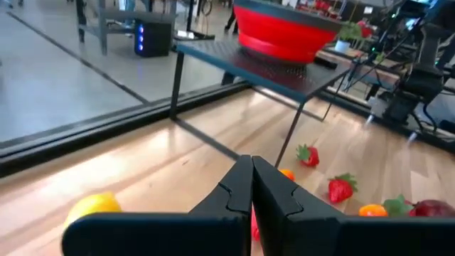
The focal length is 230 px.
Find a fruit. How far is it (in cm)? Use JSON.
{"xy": [342, 184], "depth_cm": 33.3}
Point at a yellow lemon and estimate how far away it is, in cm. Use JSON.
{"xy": [100, 203], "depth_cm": 21.1}
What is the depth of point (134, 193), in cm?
27.3
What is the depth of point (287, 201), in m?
0.064
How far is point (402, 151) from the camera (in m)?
0.548
